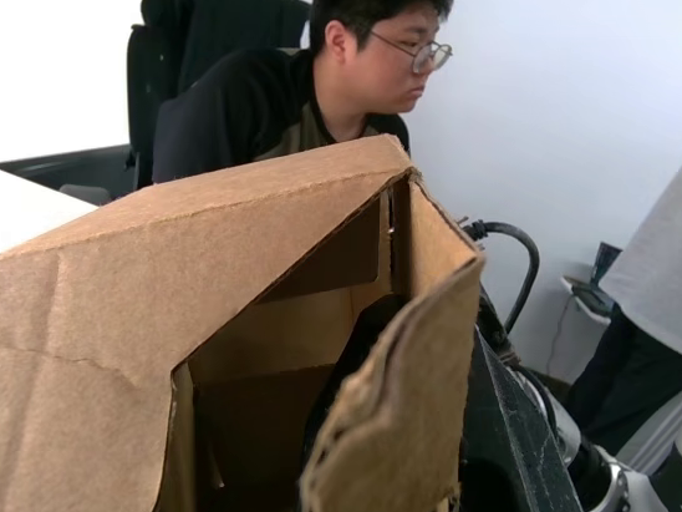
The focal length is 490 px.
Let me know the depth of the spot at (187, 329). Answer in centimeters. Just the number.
6.0
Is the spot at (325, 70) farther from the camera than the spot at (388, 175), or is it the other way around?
spot at (325, 70)
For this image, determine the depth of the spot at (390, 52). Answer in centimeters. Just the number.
81.2
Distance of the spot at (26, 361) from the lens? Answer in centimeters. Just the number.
6.3
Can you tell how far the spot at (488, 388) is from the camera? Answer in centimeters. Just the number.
6.7
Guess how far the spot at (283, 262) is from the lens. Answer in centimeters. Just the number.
6.1
